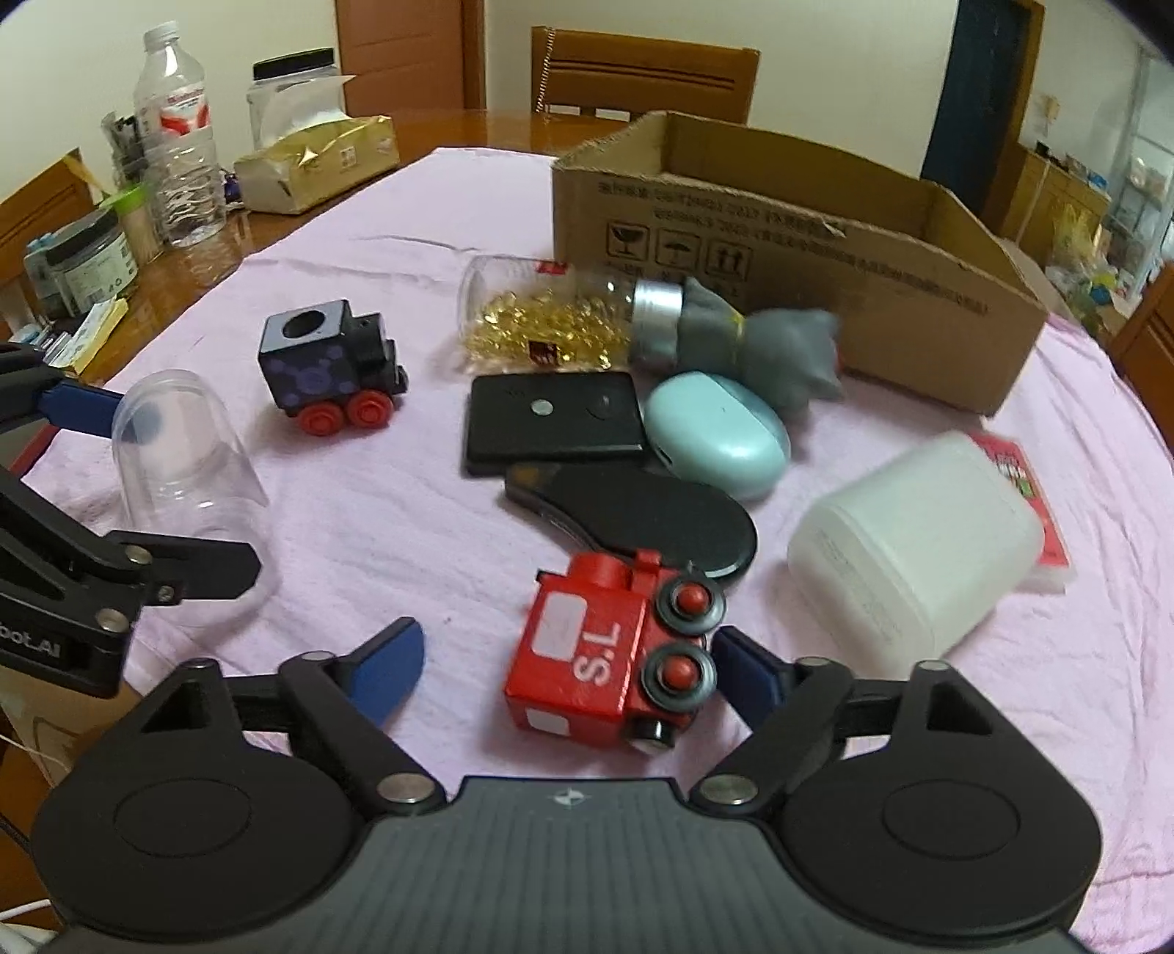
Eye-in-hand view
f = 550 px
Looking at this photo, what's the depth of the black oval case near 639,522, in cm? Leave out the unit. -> 17.2
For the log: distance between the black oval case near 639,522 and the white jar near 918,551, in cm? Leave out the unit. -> 8.8
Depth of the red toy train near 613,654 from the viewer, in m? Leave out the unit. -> 0.127
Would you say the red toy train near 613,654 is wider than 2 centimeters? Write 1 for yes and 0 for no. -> 1
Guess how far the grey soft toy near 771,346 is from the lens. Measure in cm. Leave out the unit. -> 19.9
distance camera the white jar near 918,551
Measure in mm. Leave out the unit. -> 133
